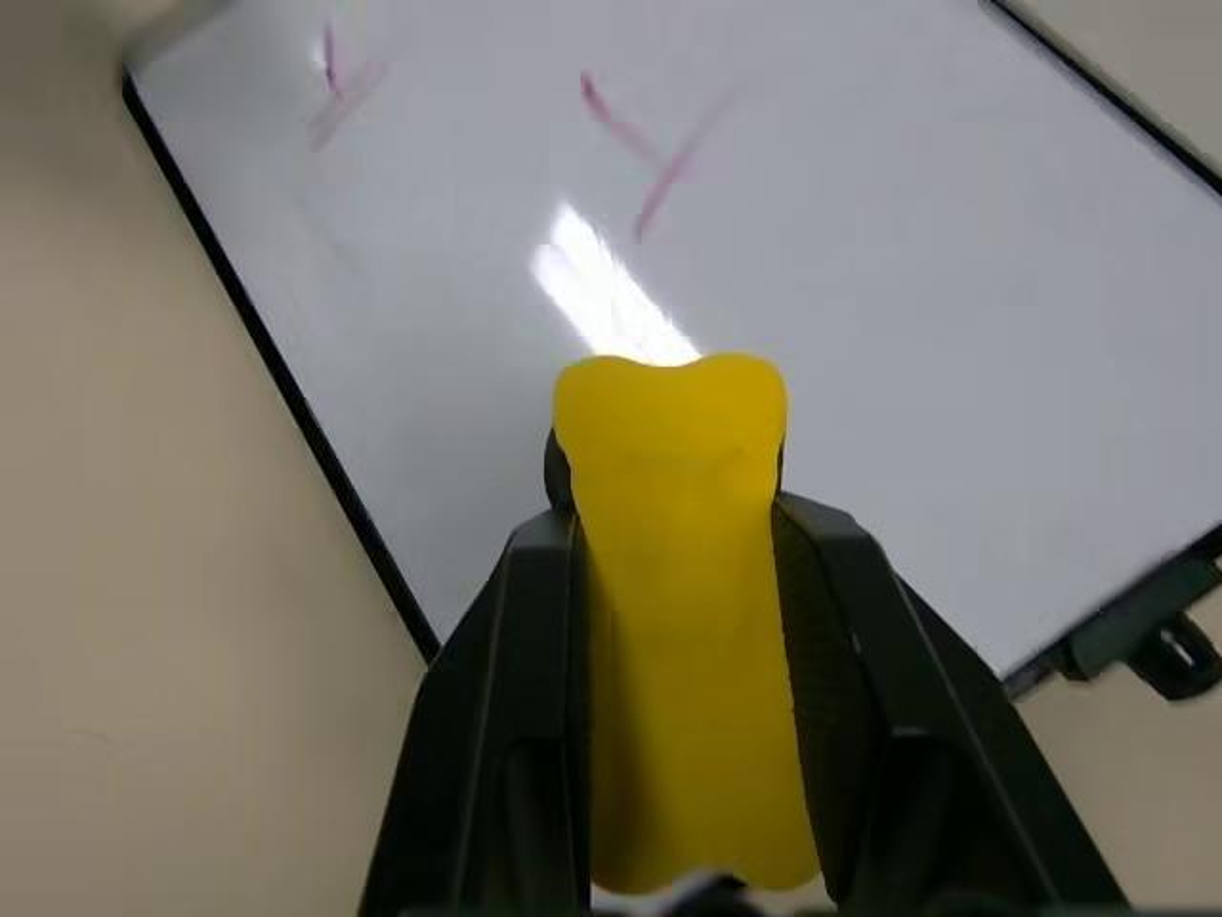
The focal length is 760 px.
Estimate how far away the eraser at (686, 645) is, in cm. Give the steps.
True size: about 6.1 cm
Edge pixels: (667, 368), (702, 867)
Size in the image = sqrt((702 - 667)^2 + (867 - 368)^2) = 500 px
Depth = focal length * true size / size in the image = 760 * 6.1 / 500 = 9.3 cm
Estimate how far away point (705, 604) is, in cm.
8.9
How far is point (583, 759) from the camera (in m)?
0.068
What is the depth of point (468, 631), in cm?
7.1
